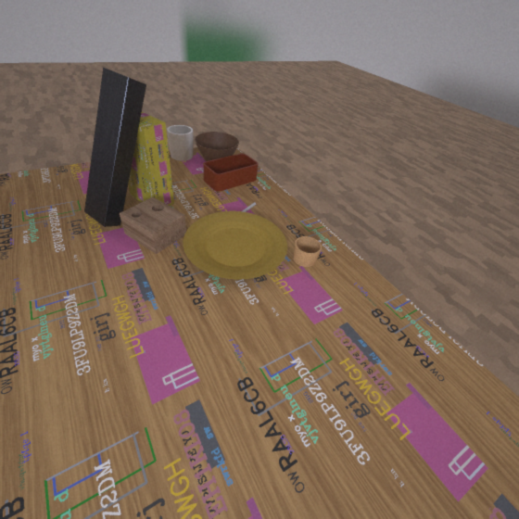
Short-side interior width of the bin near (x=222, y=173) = 2.3 inches
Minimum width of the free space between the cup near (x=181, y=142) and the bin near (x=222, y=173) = 3.9 inches
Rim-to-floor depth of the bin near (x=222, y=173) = 1.5 inches
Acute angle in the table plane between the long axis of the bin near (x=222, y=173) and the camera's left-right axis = 38 degrees
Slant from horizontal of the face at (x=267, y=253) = 20 degrees
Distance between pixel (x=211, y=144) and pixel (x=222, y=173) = 7.6 inches
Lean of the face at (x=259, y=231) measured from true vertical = 71 degrees
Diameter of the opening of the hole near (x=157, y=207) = 0.8 inches
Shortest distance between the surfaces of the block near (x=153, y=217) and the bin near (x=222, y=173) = 6.1 inches
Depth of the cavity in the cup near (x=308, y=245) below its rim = 1.2 inches
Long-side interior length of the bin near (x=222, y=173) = 4.5 inches
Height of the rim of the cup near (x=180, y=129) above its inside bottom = 2.5 inches
